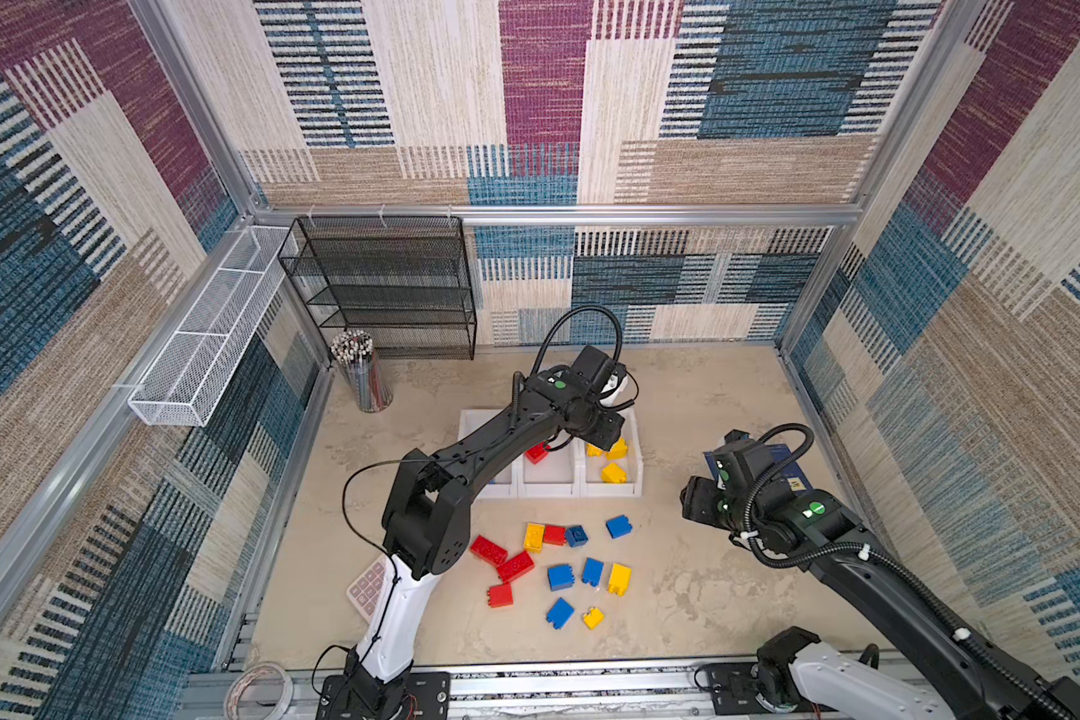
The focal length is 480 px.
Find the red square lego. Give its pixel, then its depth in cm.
(553, 534), 91.2 cm
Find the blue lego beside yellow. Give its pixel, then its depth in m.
(593, 568), 0.872 m
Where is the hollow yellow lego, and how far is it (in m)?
(534, 540), 0.905 m
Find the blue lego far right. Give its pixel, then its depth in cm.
(619, 526), 91.8 cm
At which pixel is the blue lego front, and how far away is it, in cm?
(559, 614), 82.4 cm
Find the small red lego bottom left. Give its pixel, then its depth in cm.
(498, 595), 84.5 cm
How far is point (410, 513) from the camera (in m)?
0.563
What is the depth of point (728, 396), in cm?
113.4
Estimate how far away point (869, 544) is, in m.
0.490
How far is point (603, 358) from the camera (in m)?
0.721
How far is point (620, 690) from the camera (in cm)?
76.9
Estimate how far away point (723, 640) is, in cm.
80.4
